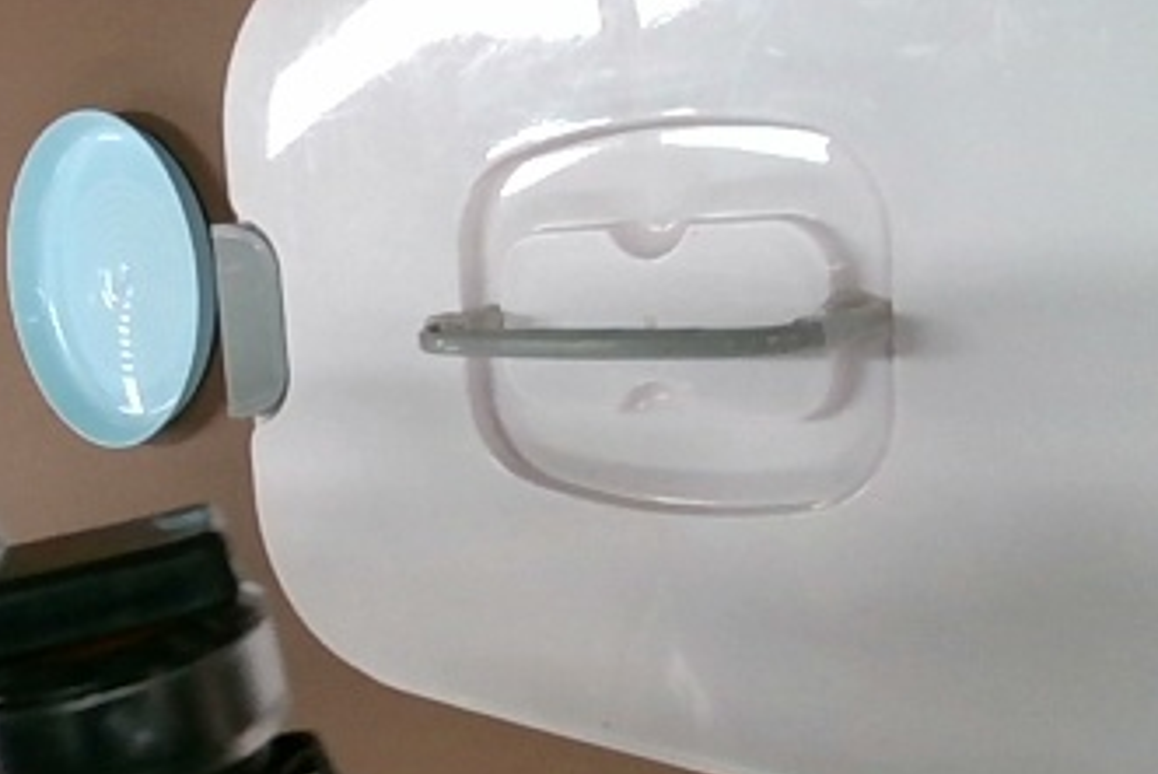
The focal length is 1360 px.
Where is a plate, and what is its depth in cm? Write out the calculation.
Location: (110, 274)
Edge pixels: (110, 113), (110, 446)
Size in pixels = 446 − 113 = 333 px
Actual size ≈ 18.2 cm
Distance = focal length × actual size / size in pixels = 1360 × 18.2 / 333 = 74.3 cm
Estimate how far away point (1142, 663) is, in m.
0.272
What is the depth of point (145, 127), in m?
0.722
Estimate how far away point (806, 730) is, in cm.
33.2
